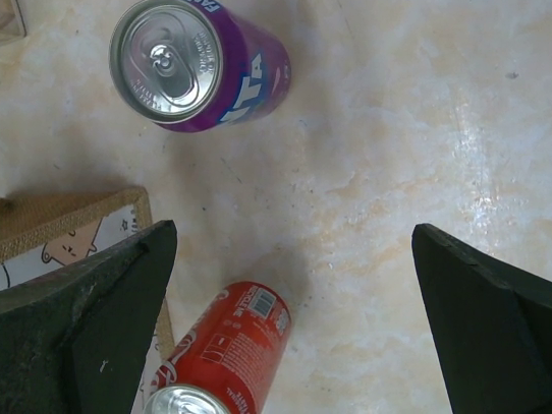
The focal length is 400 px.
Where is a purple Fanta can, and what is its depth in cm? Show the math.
Pixel: (197, 68)
Edge pixels: (162, 125), (230, 12)
Span in pixels = √((230 − 162)² + (125 − 12)²) = 132 px
Actual span ≈ 5.9 cm
Depth = focal length × actual span ÷ span in pixels = 400 × 5.9 ÷ 132 = 17.9 cm
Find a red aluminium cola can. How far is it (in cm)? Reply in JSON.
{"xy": [219, 370], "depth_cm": 21.4}
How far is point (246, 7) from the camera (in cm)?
27.5
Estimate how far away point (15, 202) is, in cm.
33.4
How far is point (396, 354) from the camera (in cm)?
30.5
